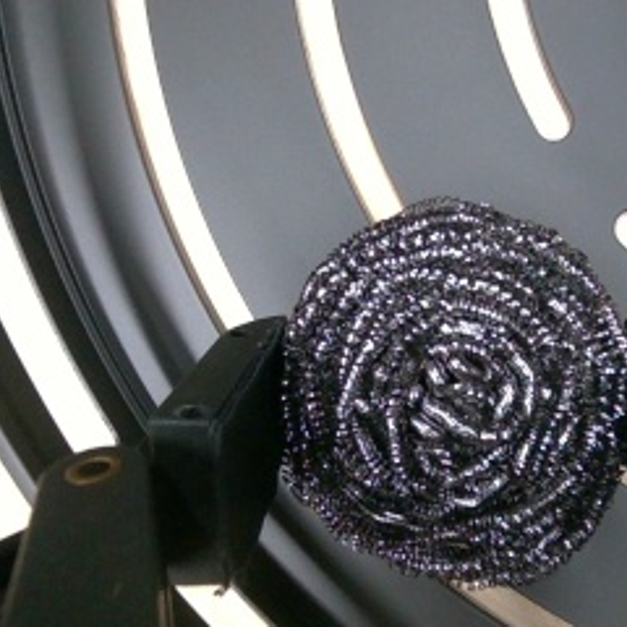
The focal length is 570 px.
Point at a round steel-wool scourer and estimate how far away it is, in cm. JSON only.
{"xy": [463, 361], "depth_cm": 7.5}
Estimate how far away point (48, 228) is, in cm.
12.3
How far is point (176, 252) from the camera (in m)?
0.126
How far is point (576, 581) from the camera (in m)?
0.127
